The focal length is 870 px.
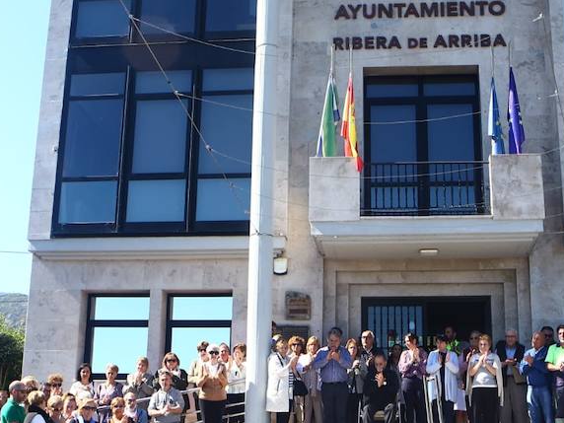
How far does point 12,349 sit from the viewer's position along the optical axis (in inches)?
943

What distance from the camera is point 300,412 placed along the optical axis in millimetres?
14217

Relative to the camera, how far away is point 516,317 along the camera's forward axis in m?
16.3

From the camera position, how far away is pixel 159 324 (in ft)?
55.3

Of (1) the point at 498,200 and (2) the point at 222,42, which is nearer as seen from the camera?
(1) the point at 498,200

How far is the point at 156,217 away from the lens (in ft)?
56.0

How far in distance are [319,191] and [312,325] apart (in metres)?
2.59

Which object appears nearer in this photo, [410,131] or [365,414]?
[365,414]

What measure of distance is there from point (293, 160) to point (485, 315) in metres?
4.76

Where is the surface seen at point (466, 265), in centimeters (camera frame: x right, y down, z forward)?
(354, 103, 1659)

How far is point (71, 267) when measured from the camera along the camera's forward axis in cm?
1724

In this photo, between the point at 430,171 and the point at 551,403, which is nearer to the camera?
the point at 551,403

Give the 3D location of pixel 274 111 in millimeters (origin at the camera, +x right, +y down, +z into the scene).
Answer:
(-129, -1823, 15765)

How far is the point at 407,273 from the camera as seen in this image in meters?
16.8

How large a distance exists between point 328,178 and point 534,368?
482 centimetres

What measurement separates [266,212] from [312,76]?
375 cm

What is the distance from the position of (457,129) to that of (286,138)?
3.50 m

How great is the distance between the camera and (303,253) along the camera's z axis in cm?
1647

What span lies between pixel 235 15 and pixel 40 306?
23.0 feet

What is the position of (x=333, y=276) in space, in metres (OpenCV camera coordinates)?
(1.01, 1.25, 16.94)

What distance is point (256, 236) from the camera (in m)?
14.9
